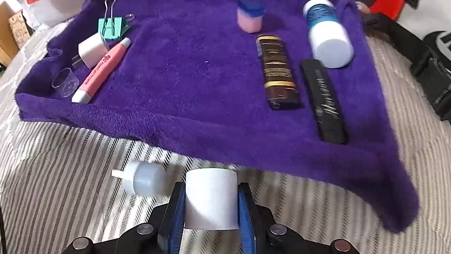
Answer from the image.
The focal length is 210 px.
**So how far is the white cylinder located at <211, 188> from the purple towel located at <187, 91>?**
Approximately 90mm

**What does the white cylinder located at <211, 188> measure across?**
Approximately 26mm

